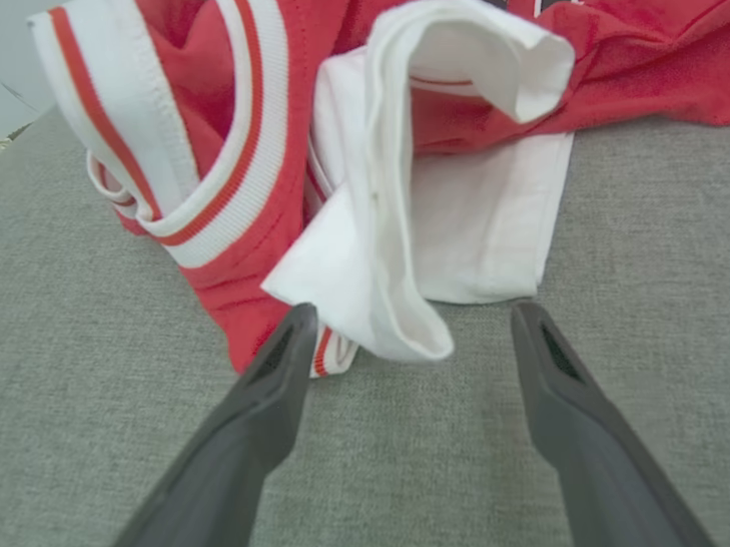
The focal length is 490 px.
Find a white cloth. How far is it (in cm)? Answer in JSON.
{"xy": [469, 261], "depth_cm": 15.2}
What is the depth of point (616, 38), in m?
0.169
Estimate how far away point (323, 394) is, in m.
0.140
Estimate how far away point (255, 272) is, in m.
0.137
